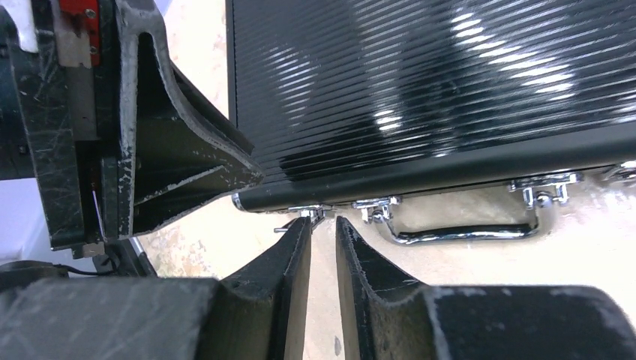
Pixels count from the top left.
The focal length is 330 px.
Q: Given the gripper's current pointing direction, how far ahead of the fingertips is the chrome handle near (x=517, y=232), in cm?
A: 2.9 centimeters.
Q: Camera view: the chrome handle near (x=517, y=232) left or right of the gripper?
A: Right.
